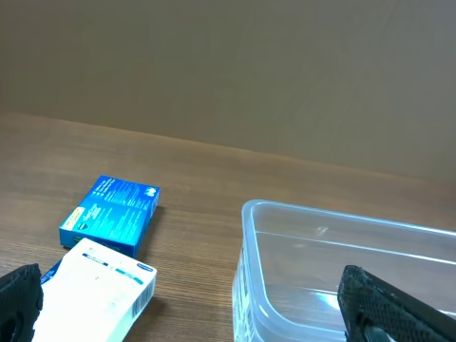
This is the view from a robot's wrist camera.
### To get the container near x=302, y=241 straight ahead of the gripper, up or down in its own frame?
down

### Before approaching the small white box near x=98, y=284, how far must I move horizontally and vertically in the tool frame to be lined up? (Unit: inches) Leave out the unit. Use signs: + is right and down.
-3.0, 4.6

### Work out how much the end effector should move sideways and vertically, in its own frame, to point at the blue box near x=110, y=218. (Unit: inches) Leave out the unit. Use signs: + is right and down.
-3.6, 4.9

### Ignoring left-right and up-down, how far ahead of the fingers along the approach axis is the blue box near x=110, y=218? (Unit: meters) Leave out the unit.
0.215

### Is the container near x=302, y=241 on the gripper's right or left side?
right

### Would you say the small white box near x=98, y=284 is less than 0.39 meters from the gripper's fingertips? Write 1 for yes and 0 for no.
1

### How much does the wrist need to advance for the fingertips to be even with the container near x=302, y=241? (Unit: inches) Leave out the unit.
6.6

